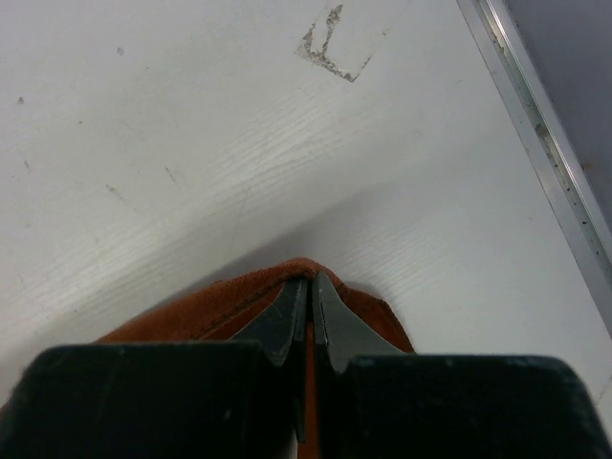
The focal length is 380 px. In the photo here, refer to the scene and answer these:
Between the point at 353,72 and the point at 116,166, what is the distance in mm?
175

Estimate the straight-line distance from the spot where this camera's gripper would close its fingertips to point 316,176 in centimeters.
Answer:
12.7

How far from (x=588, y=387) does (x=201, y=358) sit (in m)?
0.362

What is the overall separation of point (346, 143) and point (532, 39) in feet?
0.526

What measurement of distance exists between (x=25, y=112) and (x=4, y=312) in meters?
0.144

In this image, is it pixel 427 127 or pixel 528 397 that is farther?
pixel 427 127

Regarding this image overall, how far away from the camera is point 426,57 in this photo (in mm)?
252

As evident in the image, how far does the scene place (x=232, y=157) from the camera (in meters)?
0.259

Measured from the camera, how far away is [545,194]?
0.270 m

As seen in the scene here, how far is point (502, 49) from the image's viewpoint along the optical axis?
0.267 metres

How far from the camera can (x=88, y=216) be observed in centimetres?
26.3

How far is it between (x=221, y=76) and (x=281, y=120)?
0.049 meters

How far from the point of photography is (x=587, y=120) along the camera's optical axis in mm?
273

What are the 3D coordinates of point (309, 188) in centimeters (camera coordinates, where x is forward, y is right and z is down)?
(26.3, -0.3, -3.3)

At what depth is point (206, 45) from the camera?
24.7cm

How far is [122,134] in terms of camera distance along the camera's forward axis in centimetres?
25.5

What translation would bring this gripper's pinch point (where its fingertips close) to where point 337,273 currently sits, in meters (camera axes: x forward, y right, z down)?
(0.124, 0.018, 0.009)

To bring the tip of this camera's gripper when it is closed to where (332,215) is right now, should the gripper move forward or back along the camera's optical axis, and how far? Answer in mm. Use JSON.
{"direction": "forward", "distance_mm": 117}

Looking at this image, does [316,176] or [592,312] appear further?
[592,312]

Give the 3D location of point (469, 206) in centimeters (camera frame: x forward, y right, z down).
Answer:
(26.8, 11.2, -2.1)

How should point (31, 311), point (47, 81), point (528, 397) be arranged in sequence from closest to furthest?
1. point (528, 397)
2. point (47, 81)
3. point (31, 311)

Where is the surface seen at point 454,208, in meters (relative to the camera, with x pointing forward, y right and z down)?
(0.268, 0.101, -0.019)

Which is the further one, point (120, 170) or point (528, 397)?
point (120, 170)

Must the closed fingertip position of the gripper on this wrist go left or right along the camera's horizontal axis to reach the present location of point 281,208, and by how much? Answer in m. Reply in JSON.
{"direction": "left", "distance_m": 0.021}

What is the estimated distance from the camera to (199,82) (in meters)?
0.251

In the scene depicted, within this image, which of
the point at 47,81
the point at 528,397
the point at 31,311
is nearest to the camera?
the point at 528,397
